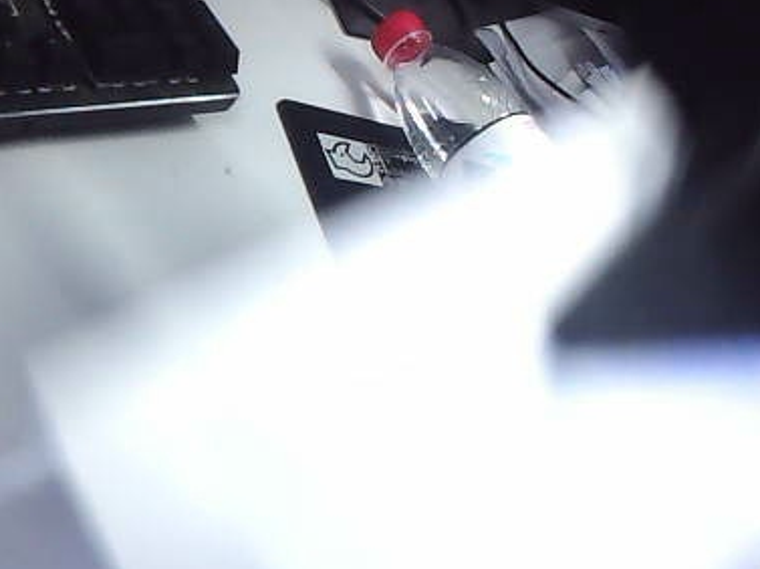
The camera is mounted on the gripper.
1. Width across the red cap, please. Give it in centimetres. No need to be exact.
3
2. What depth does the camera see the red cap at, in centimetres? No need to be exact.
51
